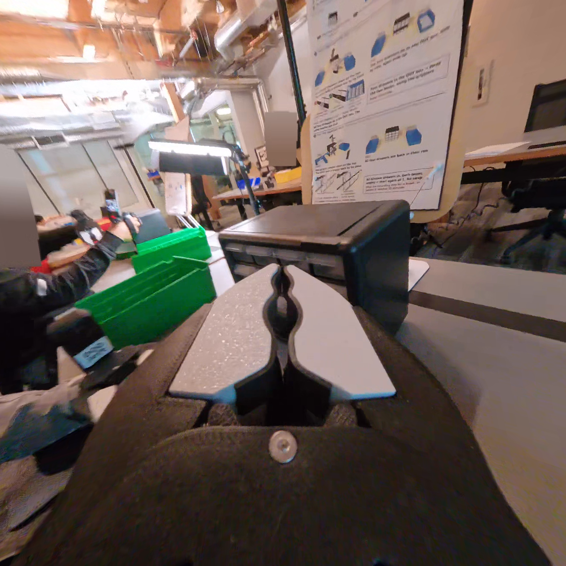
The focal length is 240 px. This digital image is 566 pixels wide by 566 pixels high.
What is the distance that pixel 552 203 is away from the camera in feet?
4.408

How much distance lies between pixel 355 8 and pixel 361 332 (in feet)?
2.000

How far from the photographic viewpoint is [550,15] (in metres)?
3.241

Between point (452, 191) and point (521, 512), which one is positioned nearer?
point (521, 512)

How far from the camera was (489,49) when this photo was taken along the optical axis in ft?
12.243

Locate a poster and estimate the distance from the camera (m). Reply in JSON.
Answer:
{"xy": [383, 101], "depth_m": 0.418}

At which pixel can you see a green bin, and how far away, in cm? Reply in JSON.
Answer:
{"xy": [147, 300], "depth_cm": 52.4}

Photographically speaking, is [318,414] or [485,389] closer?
[318,414]

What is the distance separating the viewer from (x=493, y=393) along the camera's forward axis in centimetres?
29.0

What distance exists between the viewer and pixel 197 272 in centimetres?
60.7

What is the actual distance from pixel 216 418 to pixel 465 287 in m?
0.554

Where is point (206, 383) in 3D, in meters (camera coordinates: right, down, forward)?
(-0.021, 0.028, 0.066)

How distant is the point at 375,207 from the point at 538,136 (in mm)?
1854

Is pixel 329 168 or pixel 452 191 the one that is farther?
pixel 329 168

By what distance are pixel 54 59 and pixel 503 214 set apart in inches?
231.47

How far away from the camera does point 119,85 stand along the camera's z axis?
12.638 feet

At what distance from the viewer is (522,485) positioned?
21.7 cm

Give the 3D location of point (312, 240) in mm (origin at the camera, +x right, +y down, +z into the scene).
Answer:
(35, -50, 274)

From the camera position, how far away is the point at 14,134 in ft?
15.181
